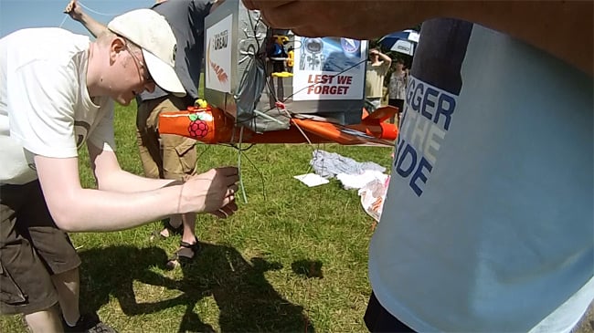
### How far does the camera sit from the white banner at (x=218, y=56) (centimetres)?
It's roughly 197 centimetres from the lens.

### How far back from the lens is the paper on grass at (x=312, y=180) (centimetres)?
The camera is 413 centimetres from the paper on grass at (x=312, y=180).

### The spot at pixel (x=270, y=63) — depth (centimetres)?
Looks like 188 centimetres.

### Say the depth of the khaki shorts at (x=164, y=145). Measure in centimetres.
314 centimetres from the camera.

### The white string at (x=239, y=166) is how far from the camera (centimetres)?
About 202 centimetres.

### Estimate the distance from the camera to the spot at pixel (x=578, y=237). Measure in centimetres.
Approximately 110 centimetres.

### For the spot at pixel (x=588, y=147) and the spot at pixel (x=357, y=49), whose distance to the camera is larger?
I think the spot at pixel (x=357, y=49).

